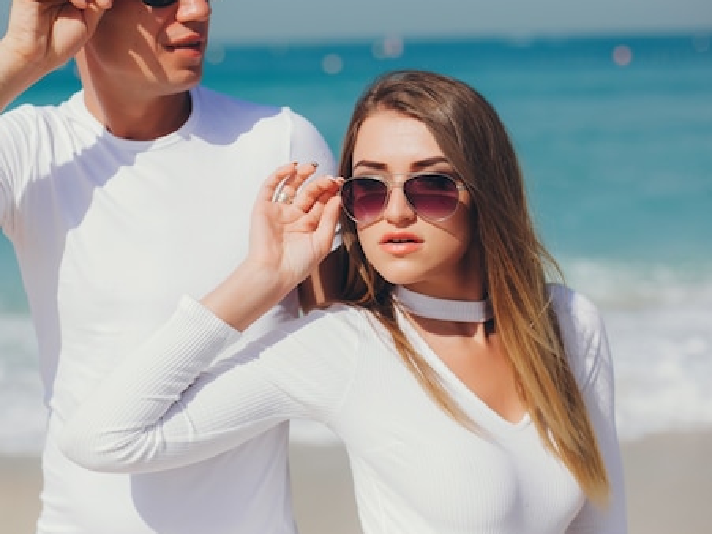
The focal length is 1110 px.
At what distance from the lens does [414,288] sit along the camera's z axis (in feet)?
8.23

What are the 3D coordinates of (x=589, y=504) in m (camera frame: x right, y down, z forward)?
(0.51, 0.52, 2.48)

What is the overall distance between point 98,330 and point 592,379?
1113 millimetres

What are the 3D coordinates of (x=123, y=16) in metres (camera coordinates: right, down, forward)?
(-0.51, -0.55, 2.40)

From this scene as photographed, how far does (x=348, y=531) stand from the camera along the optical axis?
18.3 ft

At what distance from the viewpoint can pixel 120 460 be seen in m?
2.19

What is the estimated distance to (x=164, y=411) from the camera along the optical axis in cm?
222

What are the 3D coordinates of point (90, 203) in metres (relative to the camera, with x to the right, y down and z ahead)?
(-0.59, -0.14, 2.47)

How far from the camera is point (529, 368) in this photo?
94.3 inches

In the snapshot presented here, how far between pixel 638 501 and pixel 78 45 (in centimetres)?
462

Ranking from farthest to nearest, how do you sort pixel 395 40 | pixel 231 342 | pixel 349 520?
pixel 395 40
pixel 349 520
pixel 231 342

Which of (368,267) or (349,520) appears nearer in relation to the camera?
(368,267)

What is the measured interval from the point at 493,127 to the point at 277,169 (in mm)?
491

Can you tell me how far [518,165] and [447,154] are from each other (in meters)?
0.25

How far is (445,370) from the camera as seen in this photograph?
238 cm

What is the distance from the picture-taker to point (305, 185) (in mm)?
2434

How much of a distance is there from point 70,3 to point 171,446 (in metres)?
0.94

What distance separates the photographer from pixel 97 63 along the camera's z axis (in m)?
2.50

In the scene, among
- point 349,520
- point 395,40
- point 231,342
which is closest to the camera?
point 231,342

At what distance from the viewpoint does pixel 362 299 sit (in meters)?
2.50

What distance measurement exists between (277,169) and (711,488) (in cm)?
445

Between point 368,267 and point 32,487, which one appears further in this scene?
point 32,487

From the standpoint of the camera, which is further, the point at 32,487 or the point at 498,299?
the point at 32,487
